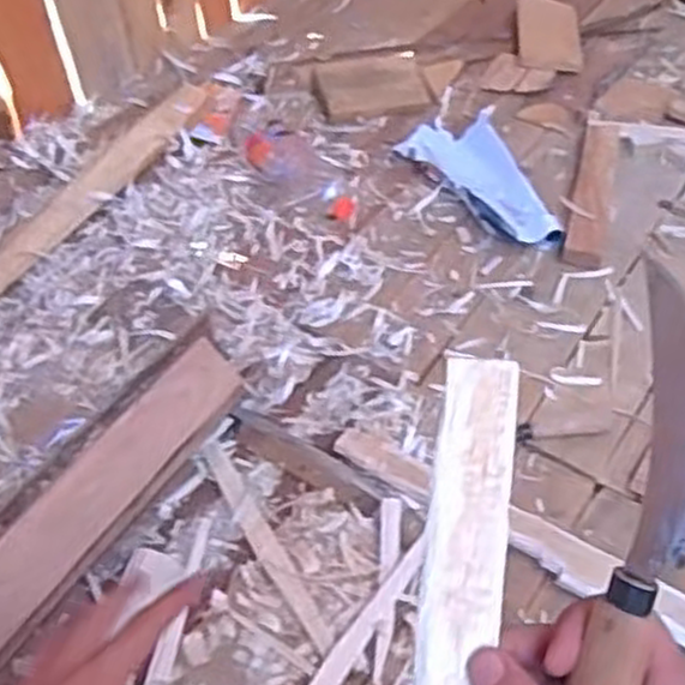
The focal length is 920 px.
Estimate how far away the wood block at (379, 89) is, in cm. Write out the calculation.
Opposite edges: (314, 95), (427, 77)
Actual size ≈ 16.4 cm
Size in the image = √((427 - 314)² + (95 - 77)²) = 114 px
Distance from the camera = focal length · actual size / size in the image = 920 · 16.4 / 114 = 132.4 cm
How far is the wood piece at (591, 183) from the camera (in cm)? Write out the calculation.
Opposite edges: (601, 120), (581, 269)
Actual size ≈ 19.8 cm
Size in the image = √((601 - 581)² + (269 - 120)²) = 150 px
Distance from the camera = focal length · actual size / size in the image = 920 · 19.8 / 150 = 121.4 cm
